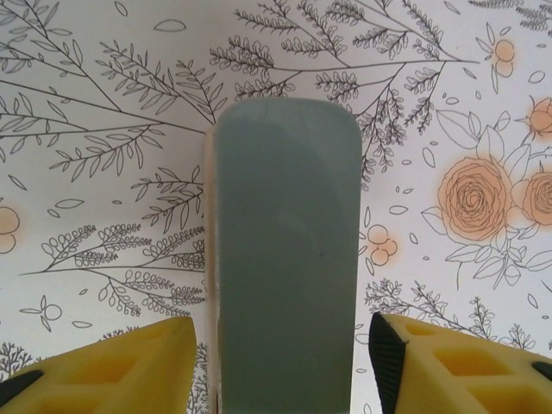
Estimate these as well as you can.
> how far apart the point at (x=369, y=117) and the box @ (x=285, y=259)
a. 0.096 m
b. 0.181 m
a.
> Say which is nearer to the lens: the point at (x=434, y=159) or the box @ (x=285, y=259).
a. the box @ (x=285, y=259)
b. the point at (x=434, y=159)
a.
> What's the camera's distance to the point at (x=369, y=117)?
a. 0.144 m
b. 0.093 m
a.
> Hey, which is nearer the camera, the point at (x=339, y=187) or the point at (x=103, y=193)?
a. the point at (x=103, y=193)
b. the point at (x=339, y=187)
b.
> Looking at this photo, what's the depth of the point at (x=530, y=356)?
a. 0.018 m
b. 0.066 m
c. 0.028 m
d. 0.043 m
b.
